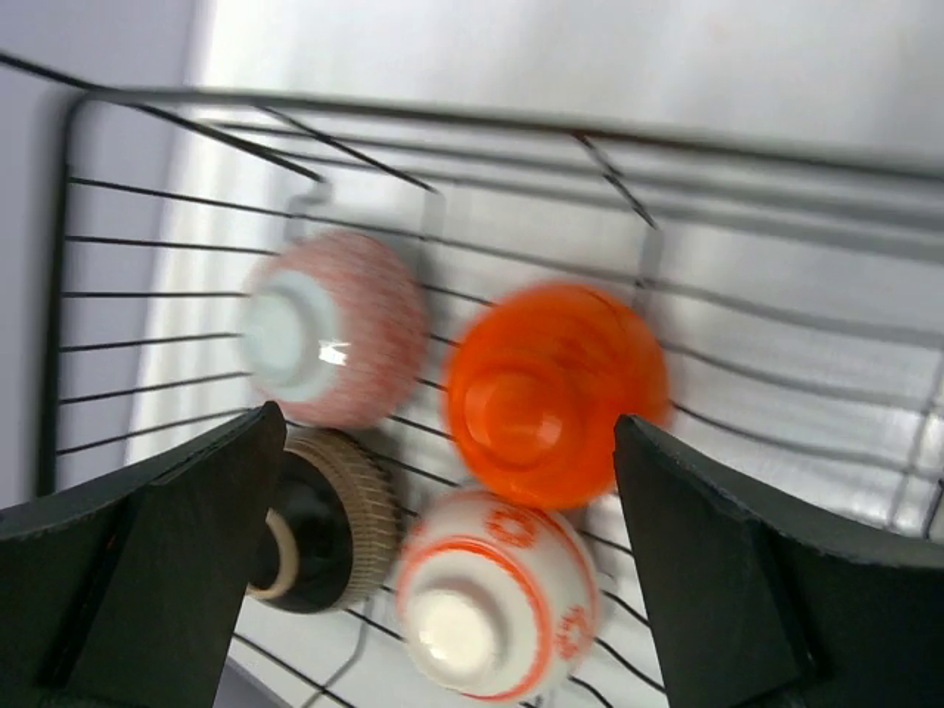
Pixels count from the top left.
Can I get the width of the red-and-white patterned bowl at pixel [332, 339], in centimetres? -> 9.5 centimetres
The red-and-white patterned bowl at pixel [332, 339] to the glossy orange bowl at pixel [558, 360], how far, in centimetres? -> 11.8 centimetres
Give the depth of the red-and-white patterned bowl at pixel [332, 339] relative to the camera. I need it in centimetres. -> 28.8 centimetres
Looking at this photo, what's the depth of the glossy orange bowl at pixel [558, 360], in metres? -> 0.234 metres
